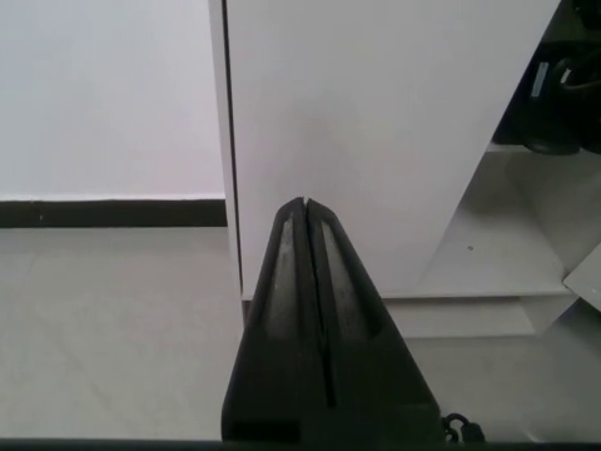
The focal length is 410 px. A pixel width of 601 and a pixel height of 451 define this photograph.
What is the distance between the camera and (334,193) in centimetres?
38.0

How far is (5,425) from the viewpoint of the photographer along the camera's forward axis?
19.25 inches

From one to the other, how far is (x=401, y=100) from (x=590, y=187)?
0.349 metres

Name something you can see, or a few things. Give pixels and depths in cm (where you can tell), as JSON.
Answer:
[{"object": "black slippers", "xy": [592, 88]}, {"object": "closed door", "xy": [374, 127], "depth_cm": 33.2}]

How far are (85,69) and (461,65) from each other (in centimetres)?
45.6

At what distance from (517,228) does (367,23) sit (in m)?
0.452

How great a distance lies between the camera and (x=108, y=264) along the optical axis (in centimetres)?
65.0

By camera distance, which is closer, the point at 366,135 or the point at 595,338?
the point at 366,135

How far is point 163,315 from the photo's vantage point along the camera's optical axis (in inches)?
23.92

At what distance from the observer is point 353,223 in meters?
0.413

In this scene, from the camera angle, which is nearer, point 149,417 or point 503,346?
point 149,417

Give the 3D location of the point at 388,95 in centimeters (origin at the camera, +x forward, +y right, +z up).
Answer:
(31.3, 6.5, 9.8)

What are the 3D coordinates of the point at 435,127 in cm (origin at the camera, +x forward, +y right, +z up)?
(33.8, 10.8, 8.0)

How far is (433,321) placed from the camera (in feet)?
2.110

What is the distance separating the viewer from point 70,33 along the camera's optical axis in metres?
0.477

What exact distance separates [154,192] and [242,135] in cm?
39.0

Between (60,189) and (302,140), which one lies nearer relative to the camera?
(302,140)

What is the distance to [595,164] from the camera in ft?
1.675
